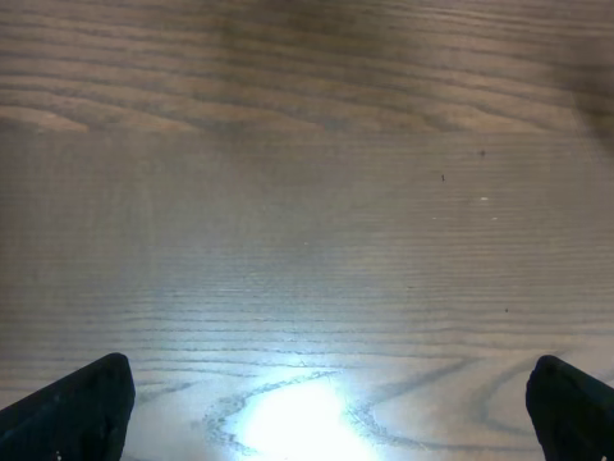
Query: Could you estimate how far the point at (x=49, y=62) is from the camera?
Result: From the lens, the point at (x=49, y=62) is about 11.4in away.
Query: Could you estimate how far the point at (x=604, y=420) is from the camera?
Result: From the lens, the point at (x=604, y=420) is about 2.7in away.
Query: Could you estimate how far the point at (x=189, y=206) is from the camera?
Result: From the lens, the point at (x=189, y=206) is about 11.9in away.
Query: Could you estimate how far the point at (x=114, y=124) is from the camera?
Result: From the lens, the point at (x=114, y=124) is about 11.6in away.
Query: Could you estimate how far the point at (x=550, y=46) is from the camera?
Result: From the lens, the point at (x=550, y=46) is about 12.6in away.
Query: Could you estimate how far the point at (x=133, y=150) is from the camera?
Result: From the lens, the point at (x=133, y=150) is about 11.7in away.
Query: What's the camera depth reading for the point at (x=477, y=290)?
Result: Seen from the camera, the point at (x=477, y=290) lies at a depth of 12.7in.
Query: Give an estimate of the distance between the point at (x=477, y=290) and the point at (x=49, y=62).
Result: Measured in 3D, the distance from the point at (x=477, y=290) to the point at (x=49, y=62) is 13.9in.
